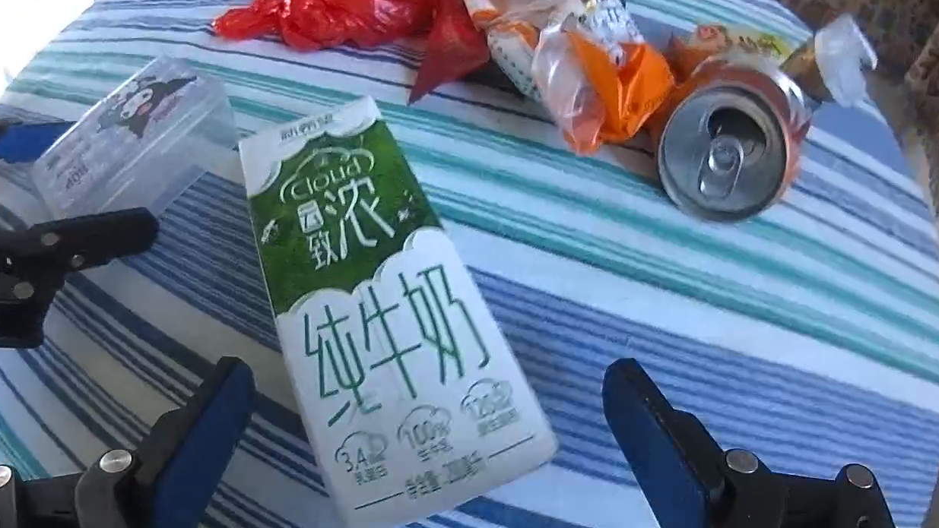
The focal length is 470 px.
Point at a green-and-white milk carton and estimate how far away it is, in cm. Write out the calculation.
Pixel: (385, 295)
Edges: (282, 350), (469, 272)
Apparent size = √((469 - 282)² + (350 - 272)²) = 203 px
Actual size ≈ 4.7 cm
Depth = focal length · actual size / apparent size = 470 · 4.7 / 203 = 10.9 cm
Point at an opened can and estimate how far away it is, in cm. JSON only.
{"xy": [727, 147], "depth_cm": 14.1}
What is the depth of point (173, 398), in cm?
13.0
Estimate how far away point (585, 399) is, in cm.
12.6
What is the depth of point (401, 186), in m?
0.12
